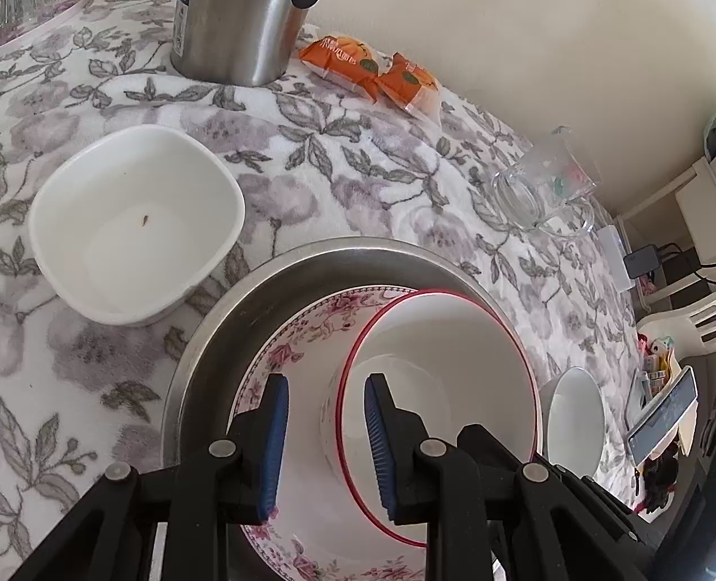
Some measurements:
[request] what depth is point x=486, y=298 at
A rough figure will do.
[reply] 22 cm
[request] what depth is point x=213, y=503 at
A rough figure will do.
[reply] 6 cm
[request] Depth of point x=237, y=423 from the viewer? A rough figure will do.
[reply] 9 cm
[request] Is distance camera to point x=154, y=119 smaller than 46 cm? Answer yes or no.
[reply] yes
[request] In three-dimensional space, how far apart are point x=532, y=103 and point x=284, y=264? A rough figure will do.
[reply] 54 cm
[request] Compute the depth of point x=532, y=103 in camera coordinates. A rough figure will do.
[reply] 47 cm
